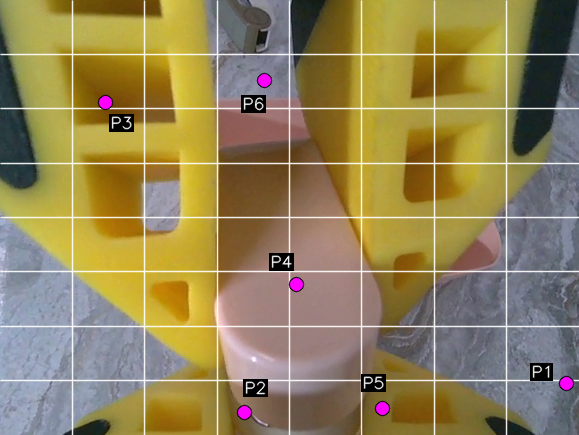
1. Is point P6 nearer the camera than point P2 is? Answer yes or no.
No.
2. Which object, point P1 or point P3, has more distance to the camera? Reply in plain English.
Measured from the camera, the farther of point P1 and point P3 is point P1.
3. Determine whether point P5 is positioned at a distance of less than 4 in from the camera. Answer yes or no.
Yes.
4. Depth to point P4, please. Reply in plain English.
The distance between the lens and point P4 is 2.0 in.
